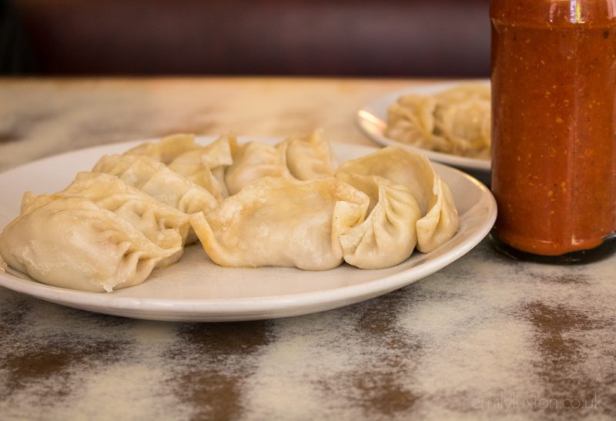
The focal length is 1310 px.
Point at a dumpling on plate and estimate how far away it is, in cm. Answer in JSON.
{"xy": [282, 223], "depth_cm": 68.7}
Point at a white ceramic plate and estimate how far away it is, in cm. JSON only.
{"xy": [379, 118], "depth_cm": 93.1}
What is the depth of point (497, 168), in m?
0.709
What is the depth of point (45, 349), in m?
0.637
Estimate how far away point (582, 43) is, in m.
0.668
